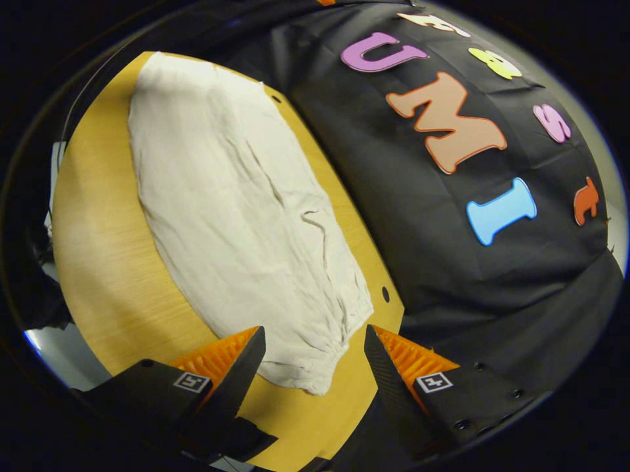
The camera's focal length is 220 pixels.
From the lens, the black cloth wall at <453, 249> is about 59.2 cm away.
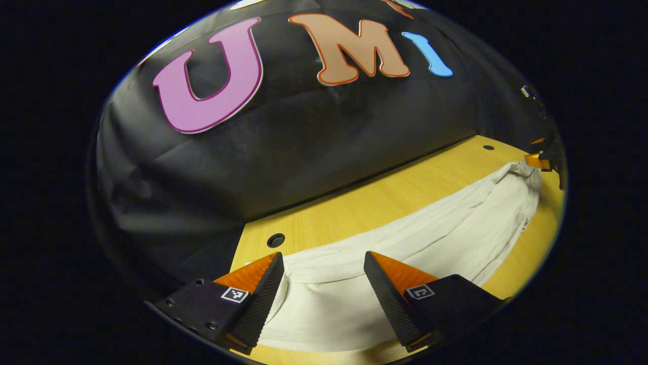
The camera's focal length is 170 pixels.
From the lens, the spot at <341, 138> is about 38.5 cm away.
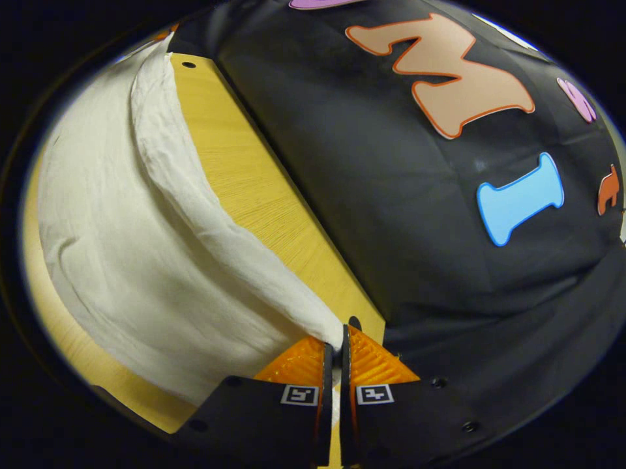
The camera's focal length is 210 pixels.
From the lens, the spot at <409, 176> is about 36.5 cm away.
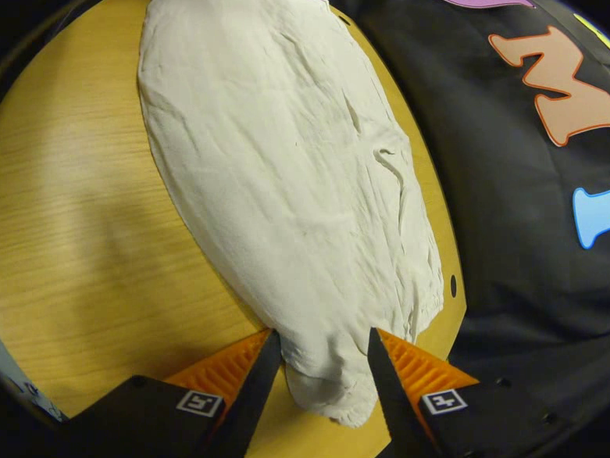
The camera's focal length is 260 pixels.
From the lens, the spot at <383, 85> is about 51.0 cm away.
